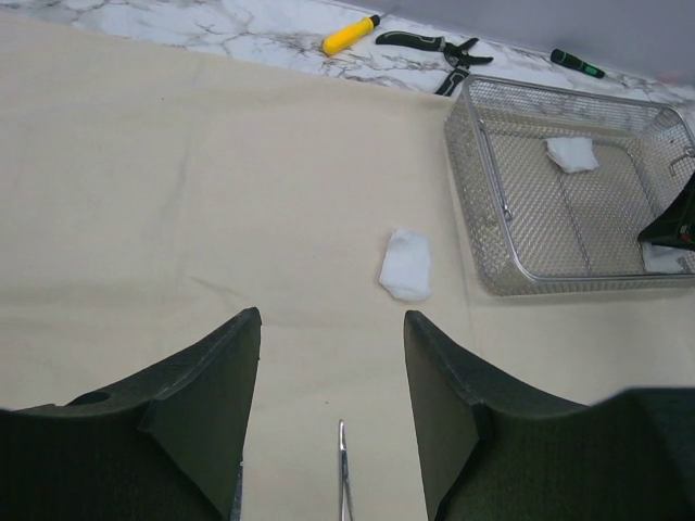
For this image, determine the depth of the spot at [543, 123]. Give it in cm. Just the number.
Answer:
57.7
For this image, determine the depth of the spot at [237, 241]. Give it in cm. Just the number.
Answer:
39.4
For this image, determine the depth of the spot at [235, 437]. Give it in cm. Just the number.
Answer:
11.5
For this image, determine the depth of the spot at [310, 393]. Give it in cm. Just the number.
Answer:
36.4
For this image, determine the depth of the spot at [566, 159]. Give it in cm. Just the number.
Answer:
55.5
